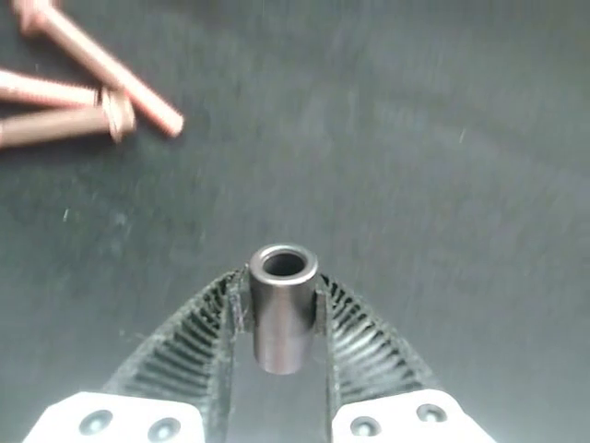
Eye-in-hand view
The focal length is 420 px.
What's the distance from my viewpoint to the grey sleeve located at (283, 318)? Approximately 120 millimetres.
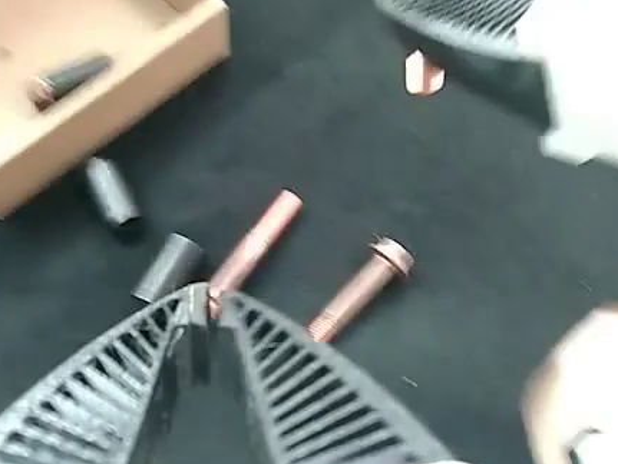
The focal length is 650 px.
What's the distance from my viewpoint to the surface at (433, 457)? Approximately 86 millimetres.
